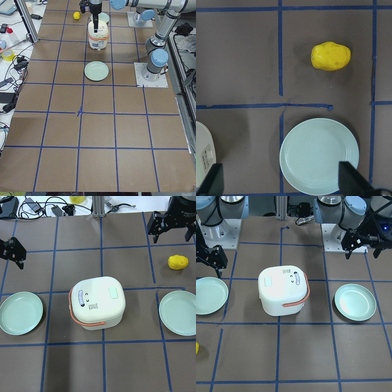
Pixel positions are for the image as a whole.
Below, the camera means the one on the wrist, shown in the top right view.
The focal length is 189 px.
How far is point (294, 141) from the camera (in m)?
0.478
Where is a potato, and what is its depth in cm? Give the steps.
Location: (330, 56)
Endpoints: (310, 56), (350, 56)
Span in pixels = 350 - 310 = 40 px
Physical span: about 9.2 cm
Depth = focal length * physical span / span in pixels = 189 * 9.2 / 40 = 43.5 cm
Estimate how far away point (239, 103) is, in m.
0.480
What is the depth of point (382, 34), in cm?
47.1
